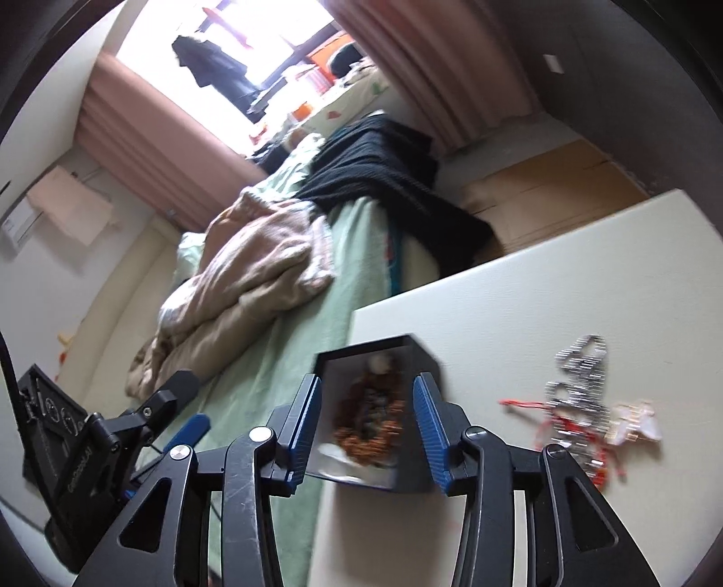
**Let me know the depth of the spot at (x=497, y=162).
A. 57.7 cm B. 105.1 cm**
B. 105.1 cm

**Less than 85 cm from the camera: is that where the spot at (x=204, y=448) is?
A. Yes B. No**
A. Yes

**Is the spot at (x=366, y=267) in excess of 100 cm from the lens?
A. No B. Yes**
A. No

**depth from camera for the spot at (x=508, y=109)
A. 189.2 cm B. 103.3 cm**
B. 103.3 cm

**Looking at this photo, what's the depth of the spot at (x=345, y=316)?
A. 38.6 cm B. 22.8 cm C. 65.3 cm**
A. 38.6 cm

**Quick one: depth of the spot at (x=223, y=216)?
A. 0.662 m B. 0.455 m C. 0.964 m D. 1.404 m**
A. 0.662 m

